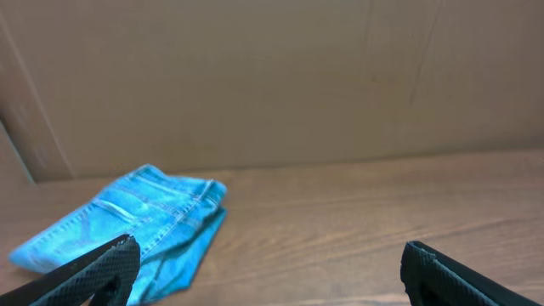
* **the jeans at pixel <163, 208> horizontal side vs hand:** Left
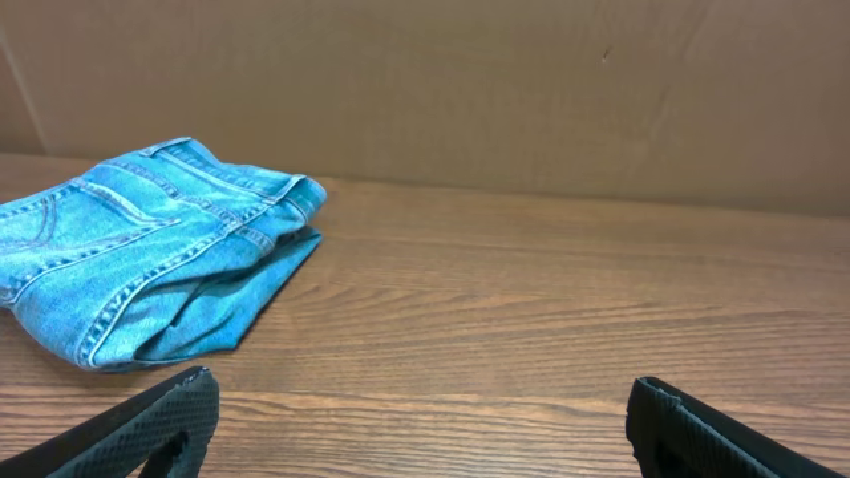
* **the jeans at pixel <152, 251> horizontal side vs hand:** Left
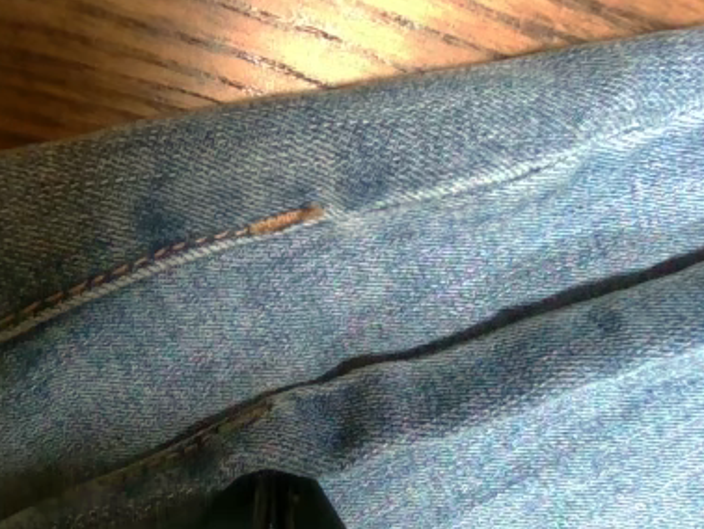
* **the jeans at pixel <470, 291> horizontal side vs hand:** Right
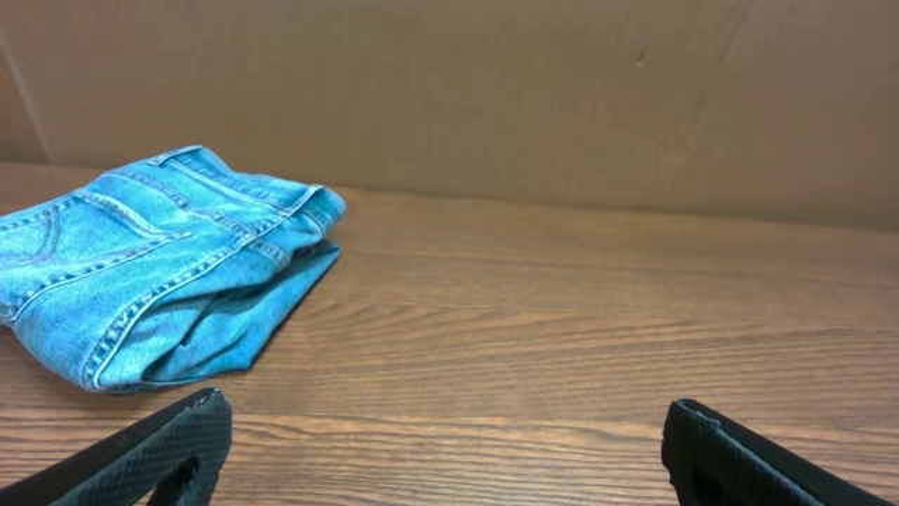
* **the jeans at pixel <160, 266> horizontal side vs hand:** Left
